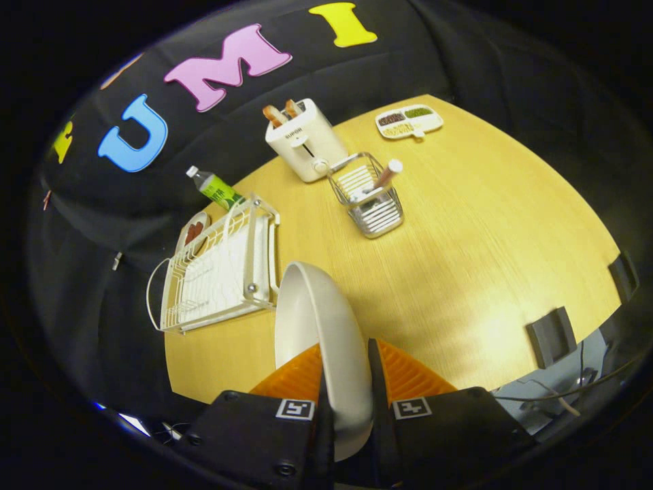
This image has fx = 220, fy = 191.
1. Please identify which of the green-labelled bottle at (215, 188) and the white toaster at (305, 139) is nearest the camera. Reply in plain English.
That's the white toaster.
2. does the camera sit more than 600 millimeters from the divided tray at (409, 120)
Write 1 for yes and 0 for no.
0
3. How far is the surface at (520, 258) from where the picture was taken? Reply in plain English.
Estimated at 200 millimeters.
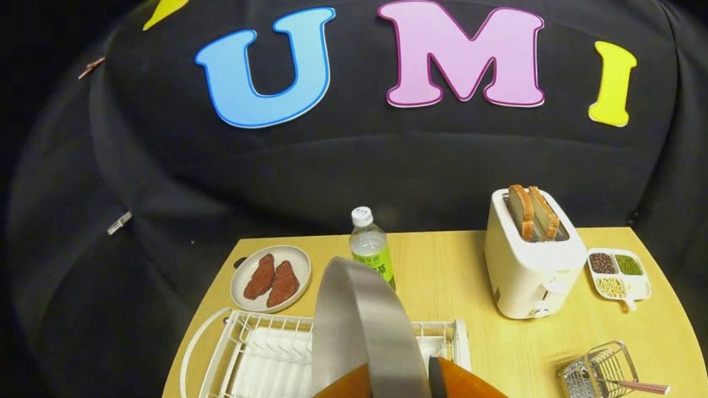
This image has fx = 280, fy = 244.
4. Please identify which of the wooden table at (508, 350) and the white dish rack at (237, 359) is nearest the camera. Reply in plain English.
That's the wooden table.
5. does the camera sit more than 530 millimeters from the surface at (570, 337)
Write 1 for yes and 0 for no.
0
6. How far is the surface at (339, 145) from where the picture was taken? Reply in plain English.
Estimated at 614 millimeters.
